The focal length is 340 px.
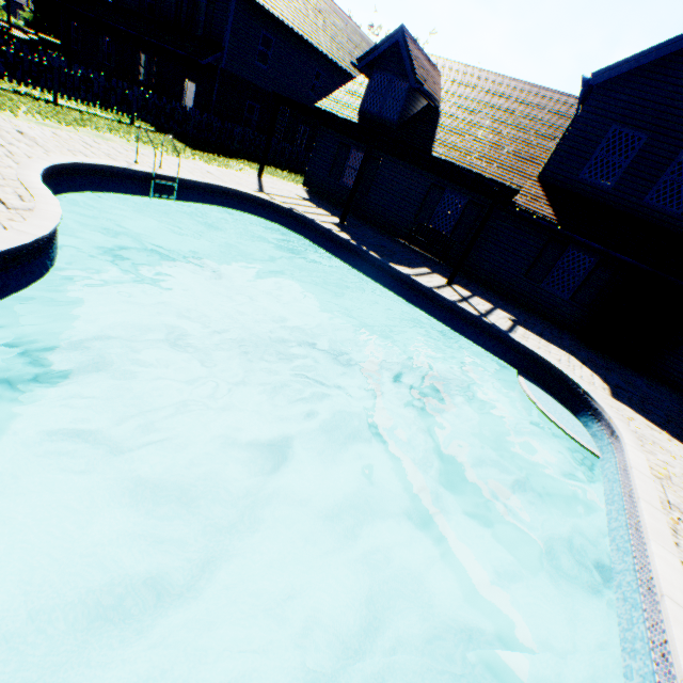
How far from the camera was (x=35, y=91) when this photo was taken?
12.7 metres

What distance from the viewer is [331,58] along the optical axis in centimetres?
2359

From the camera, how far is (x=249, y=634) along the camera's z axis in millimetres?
3982

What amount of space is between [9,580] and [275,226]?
10.9 metres

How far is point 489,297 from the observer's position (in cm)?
1222

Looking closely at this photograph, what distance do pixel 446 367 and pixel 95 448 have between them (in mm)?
8514

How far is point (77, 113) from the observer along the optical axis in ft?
39.1

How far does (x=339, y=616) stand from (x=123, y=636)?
249 centimetres

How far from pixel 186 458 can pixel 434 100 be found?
1631cm

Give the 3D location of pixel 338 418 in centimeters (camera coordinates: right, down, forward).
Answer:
(-6, 174, 768)

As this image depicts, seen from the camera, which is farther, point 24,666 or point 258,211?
point 258,211

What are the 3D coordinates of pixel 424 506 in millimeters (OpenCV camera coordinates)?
(1503, 2997, 6207)

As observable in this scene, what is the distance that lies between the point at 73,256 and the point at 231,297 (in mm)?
3924

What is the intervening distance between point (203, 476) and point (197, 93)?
23.4 metres

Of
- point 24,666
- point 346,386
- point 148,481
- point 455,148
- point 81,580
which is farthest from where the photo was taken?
point 455,148

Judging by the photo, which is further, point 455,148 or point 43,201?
point 455,148

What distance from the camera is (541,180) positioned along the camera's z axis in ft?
39.3

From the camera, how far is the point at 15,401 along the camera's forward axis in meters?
5.19

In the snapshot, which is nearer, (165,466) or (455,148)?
(165,466)

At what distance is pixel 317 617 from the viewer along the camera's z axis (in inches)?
172

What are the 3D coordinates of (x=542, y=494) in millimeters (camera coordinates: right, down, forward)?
(3649, 2778, 6195)

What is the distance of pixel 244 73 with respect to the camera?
19.9 meters

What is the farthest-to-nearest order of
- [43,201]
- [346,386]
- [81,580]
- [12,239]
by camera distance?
[346,386]
[43,201]
[12,239]
[81,580]
